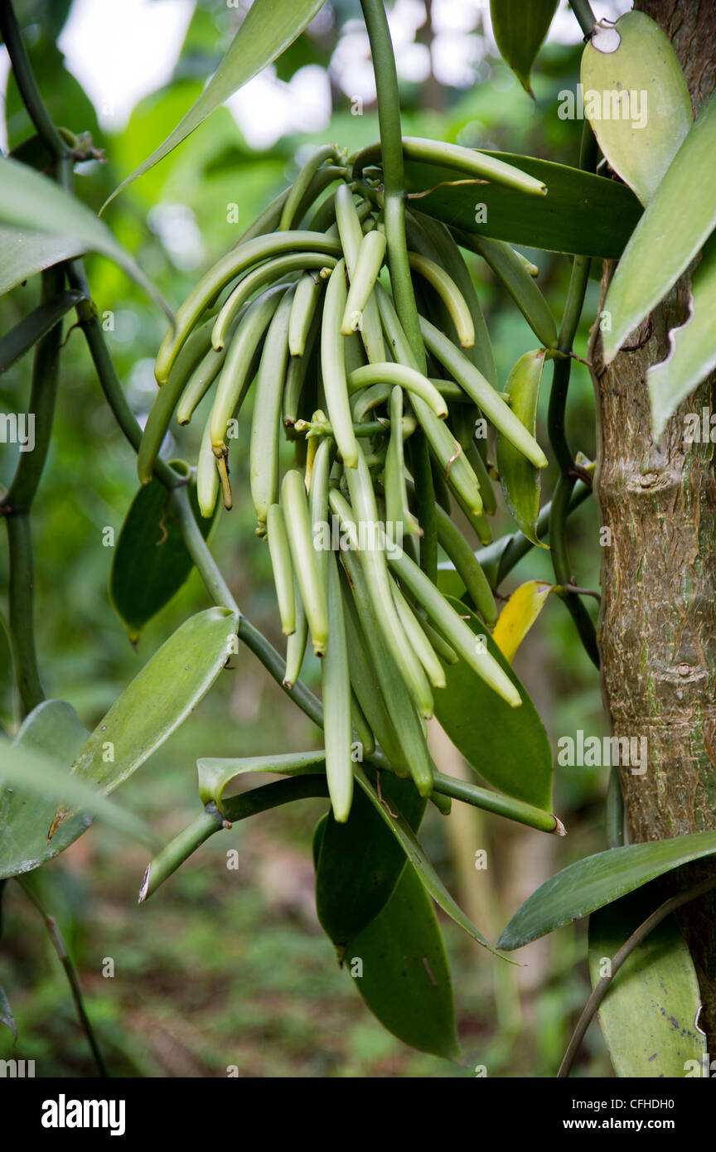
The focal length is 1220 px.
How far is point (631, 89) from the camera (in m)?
0.686
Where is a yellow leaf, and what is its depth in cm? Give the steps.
Position in the image: (520, 615)
Edges: (500, 651), (539, 579)
Apparent span = √((539 − 500)² + (651 − 579)²) = 82 px
Actual span ≈ 5.5 cm
Depth = focal length × actual span ÷ apparent span = 1220 × 5.5 ÷ 82 = 81.8 cm
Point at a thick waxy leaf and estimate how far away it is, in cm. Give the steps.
Position in the image: (534, 217)
Edges: (410, 189), (636, 221)
Apparent span = √((636 − 410)² + (221 − 189)²) = 228 px
Actual span ≈ 13.1 cm
Depth = focal length × actual span ÷ apparent span = 1220 × 13.1 ÷ 228 = 70.1 cm
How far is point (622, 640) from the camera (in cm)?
74.2
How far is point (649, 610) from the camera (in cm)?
72.9
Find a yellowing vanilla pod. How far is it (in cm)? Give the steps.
Position in the image: (337, 702)
Edges: (333, 552), (340, 821)
Apparent span = √((340 − 333)² + (821 − 552)²) = 269 px
Actual span ≈ 13.3 cm
Depth = focal length × actual span ÷ apparent span = 1220 × 13.3 ÷ 269 = 60.3 cm
